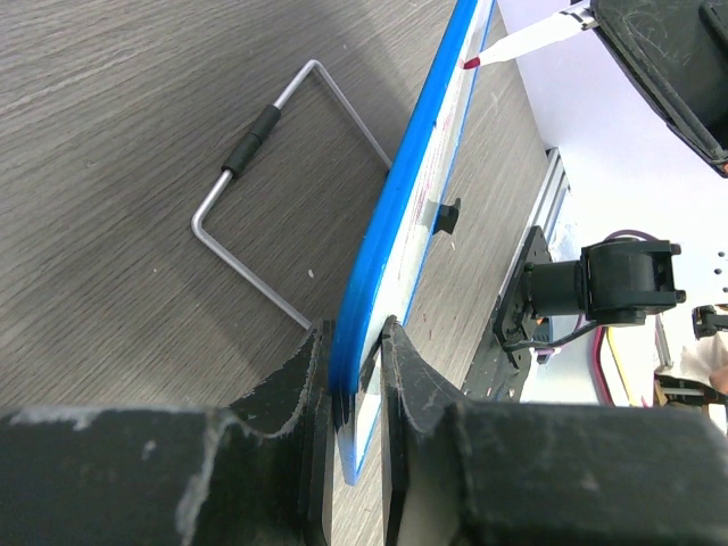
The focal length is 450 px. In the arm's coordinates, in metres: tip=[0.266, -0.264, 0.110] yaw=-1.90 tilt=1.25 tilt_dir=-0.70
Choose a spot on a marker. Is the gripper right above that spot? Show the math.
Marker: at (567, 23)
Spot straight below the gripper: (203, 341)
Offset right in the image ≈ 0.042 m
Offset up in the image ≈ 0.111 m
Image right, in the arm's axes = (cos(yaw), sin(yaw)) = (cos(-1.90), sin(-1.90)) = (-0.323, -0.946)
Image up, in the arm's axes = (-sin(yaw), cos(yaw)) = (0.946, -0.323)
Move = offset right * image right + offset up * image up = 0.042 * (-0.323, -0.946) + 0.111 * (0.946, -0.323) = (0.091, -0.076) m
Target = tip + move = (0.266, -0.264) + (0.091, -0.076) = (0.357, -0.340) m
Distance to move = sqrt(0.091^2 + (-0.076)^2) = 0.119 m
Lined up (within 0.02 m)? 0.119 >= 0.02, so no
